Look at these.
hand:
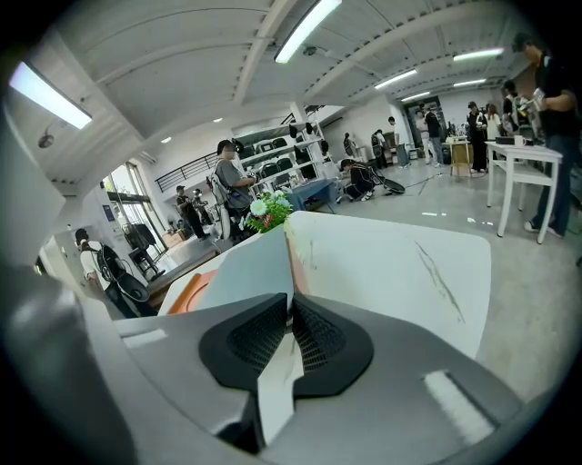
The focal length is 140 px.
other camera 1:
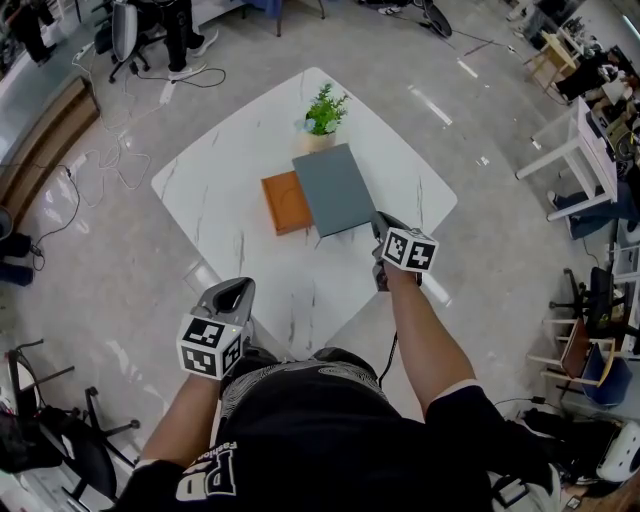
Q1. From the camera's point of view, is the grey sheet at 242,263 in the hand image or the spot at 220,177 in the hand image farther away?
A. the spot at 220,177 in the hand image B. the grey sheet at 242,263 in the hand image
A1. A

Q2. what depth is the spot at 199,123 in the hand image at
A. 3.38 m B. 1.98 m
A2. B

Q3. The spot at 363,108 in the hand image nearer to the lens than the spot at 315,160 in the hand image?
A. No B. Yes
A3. A

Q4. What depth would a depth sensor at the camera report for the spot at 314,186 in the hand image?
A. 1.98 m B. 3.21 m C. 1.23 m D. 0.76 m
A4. A

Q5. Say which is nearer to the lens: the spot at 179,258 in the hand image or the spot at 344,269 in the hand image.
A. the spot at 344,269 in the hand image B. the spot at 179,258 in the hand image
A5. A

